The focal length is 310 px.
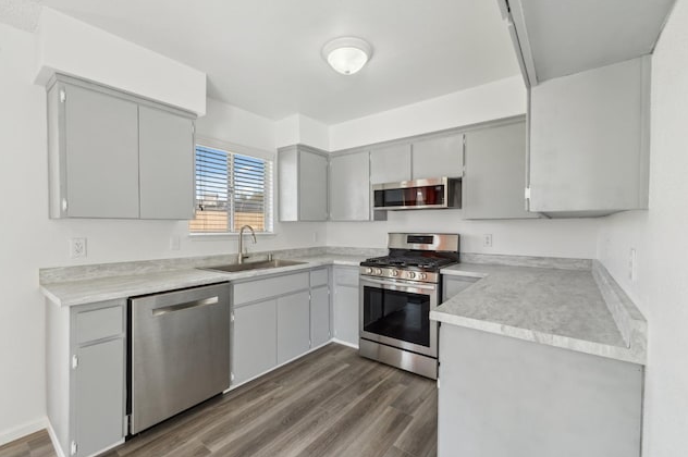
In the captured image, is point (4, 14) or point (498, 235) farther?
point (498, 235)

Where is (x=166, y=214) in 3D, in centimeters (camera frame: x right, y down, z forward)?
(-136, -10, 233)

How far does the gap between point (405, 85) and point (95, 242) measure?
110 inches

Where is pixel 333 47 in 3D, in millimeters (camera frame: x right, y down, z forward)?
(-71, -1223, 2067)

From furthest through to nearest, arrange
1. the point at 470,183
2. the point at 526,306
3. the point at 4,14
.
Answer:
the point at 470,183 > the point at 4,14 > the point at 526,306

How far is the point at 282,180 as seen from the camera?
357 cm

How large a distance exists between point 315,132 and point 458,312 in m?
2.90

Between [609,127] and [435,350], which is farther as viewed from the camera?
[435,350]

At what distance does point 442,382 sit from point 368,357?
72.7 inches

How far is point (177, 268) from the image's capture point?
2674mm

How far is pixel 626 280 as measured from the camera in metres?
1.31

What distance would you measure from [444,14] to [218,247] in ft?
8.62

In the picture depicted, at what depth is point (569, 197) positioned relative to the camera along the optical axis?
1.22 m

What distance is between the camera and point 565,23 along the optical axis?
0.90 meters

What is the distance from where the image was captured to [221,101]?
3.05m

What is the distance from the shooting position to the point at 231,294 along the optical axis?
244 centimetres

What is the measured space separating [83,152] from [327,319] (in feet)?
8.39

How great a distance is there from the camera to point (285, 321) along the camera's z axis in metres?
2.91

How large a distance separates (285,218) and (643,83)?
3.02 m

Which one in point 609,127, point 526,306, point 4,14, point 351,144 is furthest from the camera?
point 351,144

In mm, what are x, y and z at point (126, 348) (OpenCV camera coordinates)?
(-1324, 733, 1858)

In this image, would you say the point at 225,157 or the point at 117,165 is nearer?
the point at 117,165

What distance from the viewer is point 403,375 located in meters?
2.75
